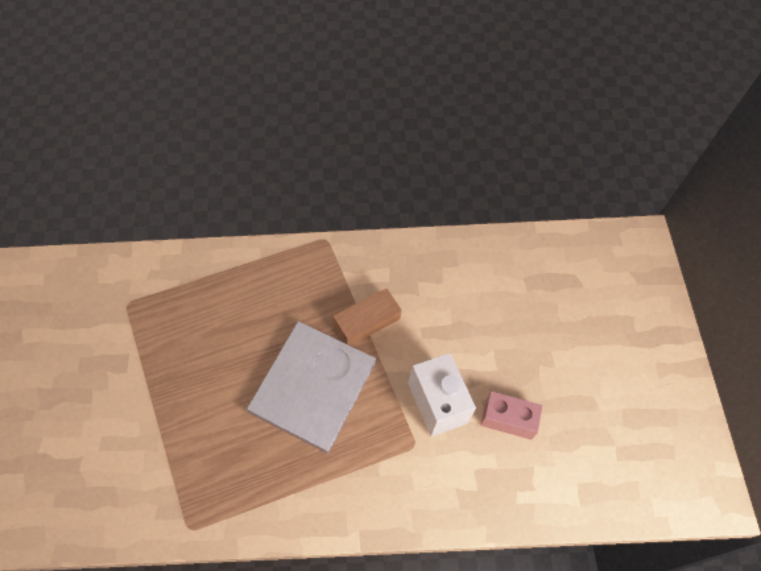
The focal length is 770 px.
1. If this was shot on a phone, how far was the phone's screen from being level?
27°.
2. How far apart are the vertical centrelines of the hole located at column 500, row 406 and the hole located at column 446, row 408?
9 centimetres.
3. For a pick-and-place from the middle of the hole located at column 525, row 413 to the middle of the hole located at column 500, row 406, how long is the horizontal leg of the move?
4 centimetres.
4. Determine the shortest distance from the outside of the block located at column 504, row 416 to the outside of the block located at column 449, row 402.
2 centimetres.
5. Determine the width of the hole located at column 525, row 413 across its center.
2 centimetres.
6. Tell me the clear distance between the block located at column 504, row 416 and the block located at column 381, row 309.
18 centimetres.
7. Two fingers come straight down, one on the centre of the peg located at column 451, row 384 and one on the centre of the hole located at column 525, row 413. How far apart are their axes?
12 centimetres.
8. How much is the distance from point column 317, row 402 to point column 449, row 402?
20 centimetres.
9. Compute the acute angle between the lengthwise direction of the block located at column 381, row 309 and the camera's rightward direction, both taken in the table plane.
32°.
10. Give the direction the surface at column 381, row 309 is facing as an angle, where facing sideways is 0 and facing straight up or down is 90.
90°.
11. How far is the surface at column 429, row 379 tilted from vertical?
90°.
